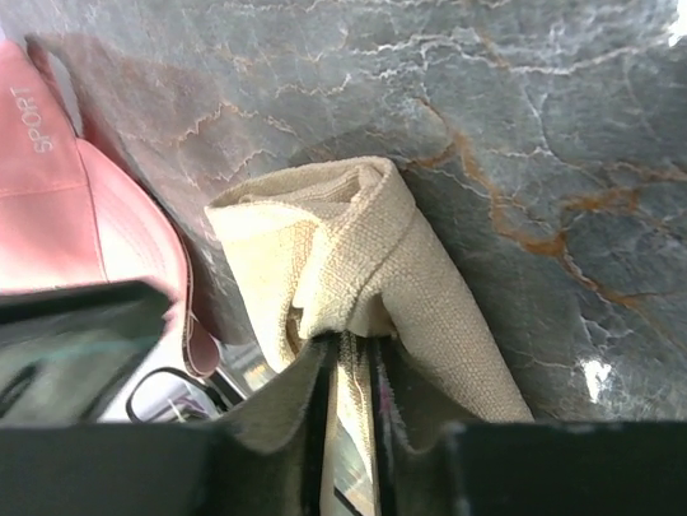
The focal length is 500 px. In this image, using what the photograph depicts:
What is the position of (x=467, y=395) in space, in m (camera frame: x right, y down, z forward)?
(0.029, 0.032, 0.114)

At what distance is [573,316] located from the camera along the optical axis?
98 mm

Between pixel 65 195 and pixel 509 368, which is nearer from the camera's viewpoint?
pixel 509 368

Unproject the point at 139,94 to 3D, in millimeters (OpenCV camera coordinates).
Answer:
(-93, -74, 229)

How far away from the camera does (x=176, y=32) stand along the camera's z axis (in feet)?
0.547

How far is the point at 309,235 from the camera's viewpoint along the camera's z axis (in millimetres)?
122

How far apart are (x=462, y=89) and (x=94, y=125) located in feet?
1.024

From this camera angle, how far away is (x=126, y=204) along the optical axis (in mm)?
313

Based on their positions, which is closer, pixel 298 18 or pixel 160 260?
pixel 298 18

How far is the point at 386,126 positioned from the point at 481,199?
0.027 m

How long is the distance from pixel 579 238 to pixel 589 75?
0.095ft

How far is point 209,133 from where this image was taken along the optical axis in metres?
0.191

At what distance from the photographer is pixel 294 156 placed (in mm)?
149

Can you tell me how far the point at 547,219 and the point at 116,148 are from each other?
302 millimetres

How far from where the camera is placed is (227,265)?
270 millimetres

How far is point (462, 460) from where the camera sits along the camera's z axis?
36 millimetres

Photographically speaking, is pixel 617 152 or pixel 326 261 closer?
pixel 617 152
